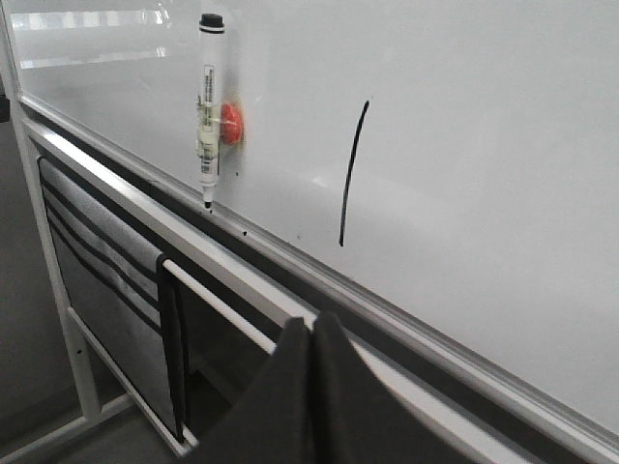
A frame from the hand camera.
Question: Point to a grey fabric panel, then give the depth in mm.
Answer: <107, 291>, 681 mm

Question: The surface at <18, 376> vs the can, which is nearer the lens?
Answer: I can't find the can in this picture.

